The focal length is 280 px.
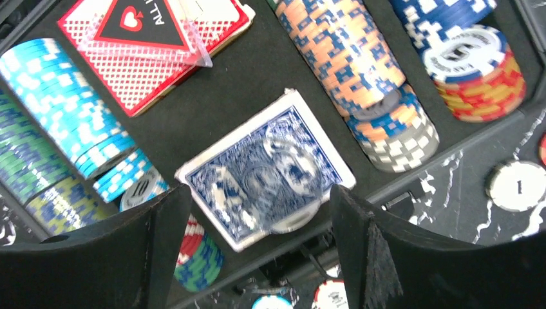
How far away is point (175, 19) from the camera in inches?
5.44

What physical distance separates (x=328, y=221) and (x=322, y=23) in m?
0.114

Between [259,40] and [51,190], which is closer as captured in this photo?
[259,40]

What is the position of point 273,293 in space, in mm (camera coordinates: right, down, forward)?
(0, 126, 257)

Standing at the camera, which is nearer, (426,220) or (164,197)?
(164,197)

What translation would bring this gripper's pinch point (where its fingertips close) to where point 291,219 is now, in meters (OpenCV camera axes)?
(0.019, 0.021, 0.023)

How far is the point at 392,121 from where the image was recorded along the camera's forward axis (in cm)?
14.4

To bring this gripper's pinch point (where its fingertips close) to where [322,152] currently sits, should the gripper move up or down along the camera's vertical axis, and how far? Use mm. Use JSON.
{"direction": "up", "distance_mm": 21}

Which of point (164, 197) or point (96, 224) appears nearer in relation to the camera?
point (96, 224)

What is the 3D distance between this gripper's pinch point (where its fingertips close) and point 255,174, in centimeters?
1.8

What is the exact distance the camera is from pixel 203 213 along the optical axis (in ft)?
0.597

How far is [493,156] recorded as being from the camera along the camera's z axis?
0.686 feet

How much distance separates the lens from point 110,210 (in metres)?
0.189

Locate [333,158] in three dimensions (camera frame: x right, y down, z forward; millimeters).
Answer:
(35, 1, 161)

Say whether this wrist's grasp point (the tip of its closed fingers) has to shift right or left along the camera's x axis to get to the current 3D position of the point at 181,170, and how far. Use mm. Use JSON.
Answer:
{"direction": "left", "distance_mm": 48}

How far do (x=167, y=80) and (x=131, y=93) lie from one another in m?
0.024

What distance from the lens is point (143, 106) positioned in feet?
0.528

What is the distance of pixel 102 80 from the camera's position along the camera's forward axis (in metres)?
0.159

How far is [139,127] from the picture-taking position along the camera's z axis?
0.171 metres

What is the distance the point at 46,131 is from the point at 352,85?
179 millimetres

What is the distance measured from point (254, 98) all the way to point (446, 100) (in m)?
0.107

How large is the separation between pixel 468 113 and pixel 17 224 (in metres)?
0.378

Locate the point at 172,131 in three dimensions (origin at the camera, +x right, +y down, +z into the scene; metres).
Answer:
(-0.062, -0.016, 0.170)

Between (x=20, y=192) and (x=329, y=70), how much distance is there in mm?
202

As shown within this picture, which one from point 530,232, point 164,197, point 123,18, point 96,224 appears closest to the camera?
point 96,224

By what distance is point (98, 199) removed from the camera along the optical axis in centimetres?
18.8

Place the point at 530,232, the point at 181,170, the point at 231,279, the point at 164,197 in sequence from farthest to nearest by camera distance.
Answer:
the point at 530,232
the point at 231,279
the point at 181,170
the point at 164,197
